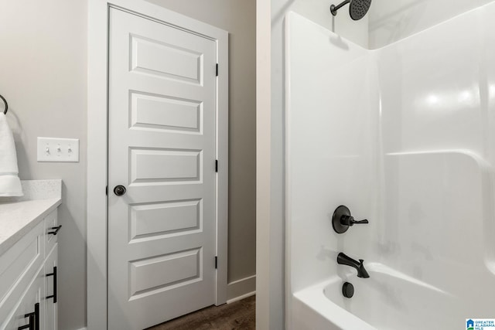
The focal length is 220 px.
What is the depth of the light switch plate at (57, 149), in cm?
131.2
